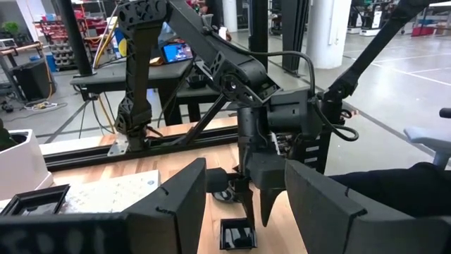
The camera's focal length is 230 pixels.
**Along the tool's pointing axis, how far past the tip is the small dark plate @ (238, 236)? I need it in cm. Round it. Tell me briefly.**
22 cm or so.

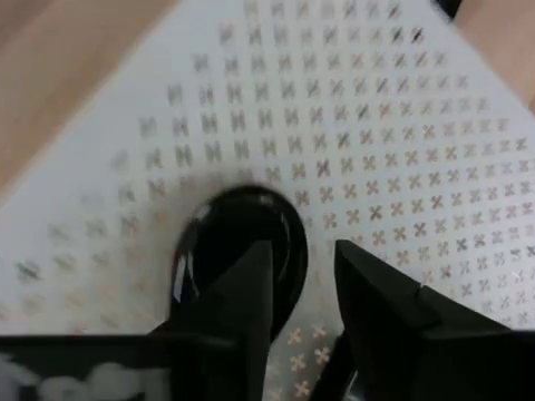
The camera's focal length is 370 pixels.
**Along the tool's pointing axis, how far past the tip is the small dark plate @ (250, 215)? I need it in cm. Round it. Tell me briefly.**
3 cm or so.

